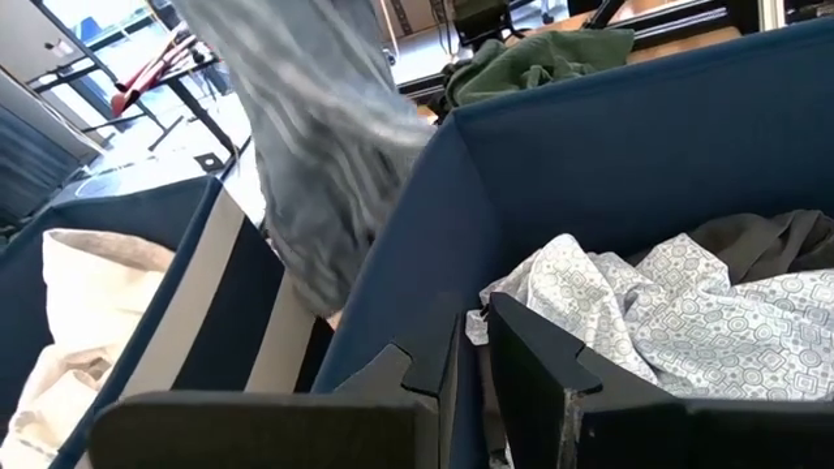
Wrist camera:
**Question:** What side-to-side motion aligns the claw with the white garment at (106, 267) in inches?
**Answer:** 10.9 in left

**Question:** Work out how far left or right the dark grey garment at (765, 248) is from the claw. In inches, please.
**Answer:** 6.4 in right

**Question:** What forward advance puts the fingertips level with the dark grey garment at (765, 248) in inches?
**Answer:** approx. 3.9 in

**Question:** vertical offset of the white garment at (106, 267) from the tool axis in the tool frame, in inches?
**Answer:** 3.5 in down

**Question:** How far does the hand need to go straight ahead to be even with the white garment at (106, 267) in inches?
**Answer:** approx. 8.9 in

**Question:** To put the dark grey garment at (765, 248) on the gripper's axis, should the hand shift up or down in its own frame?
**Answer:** down

